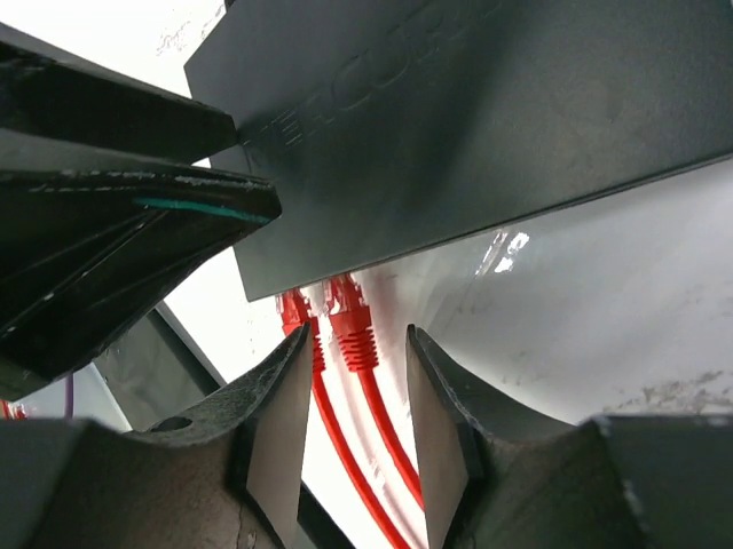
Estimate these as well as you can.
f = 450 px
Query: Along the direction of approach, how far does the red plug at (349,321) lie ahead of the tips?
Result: 0.6 cm forward.
